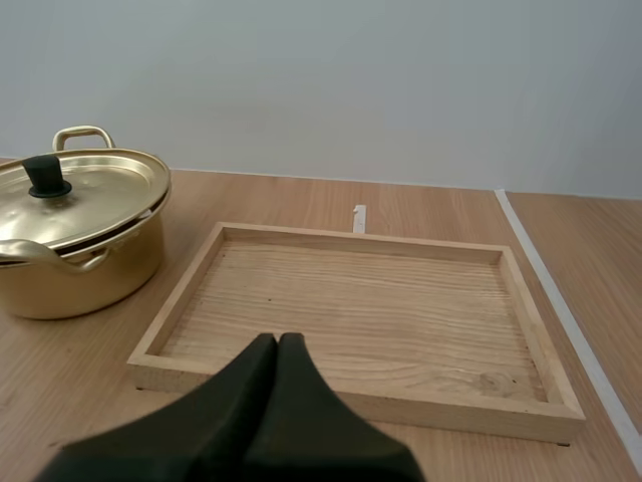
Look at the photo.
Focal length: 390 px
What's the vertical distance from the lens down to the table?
217 millimetres.
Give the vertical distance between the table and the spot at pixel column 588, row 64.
142 millimetres.
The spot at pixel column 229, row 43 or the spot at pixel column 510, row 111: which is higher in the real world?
The spot at pixel column 229, row 43.
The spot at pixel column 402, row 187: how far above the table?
0 millimetres.
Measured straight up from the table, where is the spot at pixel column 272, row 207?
0 millimetres.
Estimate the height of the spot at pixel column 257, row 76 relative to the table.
118 millimetres.
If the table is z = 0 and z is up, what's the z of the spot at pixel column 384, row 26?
169 millimetres.
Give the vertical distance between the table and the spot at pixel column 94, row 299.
16 millimetres.
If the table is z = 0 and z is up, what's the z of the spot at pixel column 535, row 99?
107 millimetres.
